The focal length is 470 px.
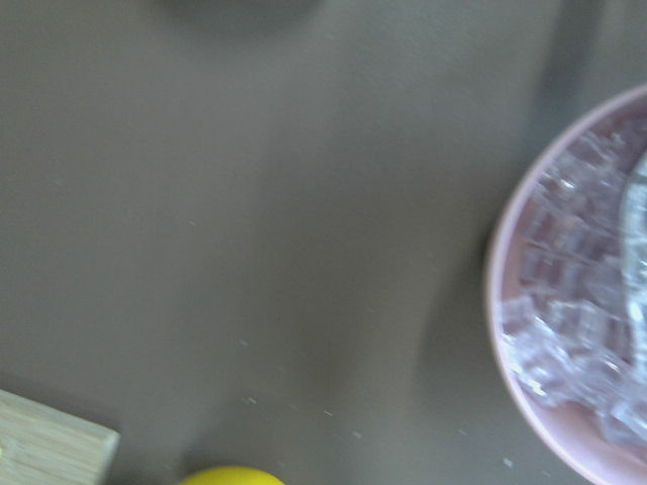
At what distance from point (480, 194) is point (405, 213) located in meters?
0.05

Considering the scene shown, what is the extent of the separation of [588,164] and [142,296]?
285 mm

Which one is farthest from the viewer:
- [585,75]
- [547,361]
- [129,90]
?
[129,90]

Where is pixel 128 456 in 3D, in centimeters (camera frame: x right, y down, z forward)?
(-13.7, 15.0, 32.5)

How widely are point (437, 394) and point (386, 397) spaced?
3.3 cm

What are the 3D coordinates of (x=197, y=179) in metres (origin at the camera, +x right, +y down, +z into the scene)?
(-0.087, -0.042, 0.322)

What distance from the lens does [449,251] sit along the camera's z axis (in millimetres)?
309

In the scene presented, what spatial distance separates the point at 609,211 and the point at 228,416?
26.3 centimetres

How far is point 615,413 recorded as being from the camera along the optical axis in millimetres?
236

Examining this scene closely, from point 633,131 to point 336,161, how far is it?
16.8 centimetres

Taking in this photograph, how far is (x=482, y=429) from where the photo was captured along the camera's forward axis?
1.005ft

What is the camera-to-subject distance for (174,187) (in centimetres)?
32.3

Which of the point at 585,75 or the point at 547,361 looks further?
the point at 585,75

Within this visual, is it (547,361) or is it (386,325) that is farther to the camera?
(386,325)

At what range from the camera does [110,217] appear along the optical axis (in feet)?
1.07

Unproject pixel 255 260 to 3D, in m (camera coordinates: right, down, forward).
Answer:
(-0.047, 0.013, 0.319)

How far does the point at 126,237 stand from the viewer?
0.33 meters

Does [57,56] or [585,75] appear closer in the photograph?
[585,75]

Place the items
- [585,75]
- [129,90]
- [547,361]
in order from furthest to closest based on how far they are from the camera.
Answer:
[129,90], [585,75], [547,361]

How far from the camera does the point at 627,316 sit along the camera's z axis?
0.741 ft

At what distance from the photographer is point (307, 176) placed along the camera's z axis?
1.038 feet

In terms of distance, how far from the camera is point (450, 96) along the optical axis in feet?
1.02

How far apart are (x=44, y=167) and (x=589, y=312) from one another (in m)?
0.36
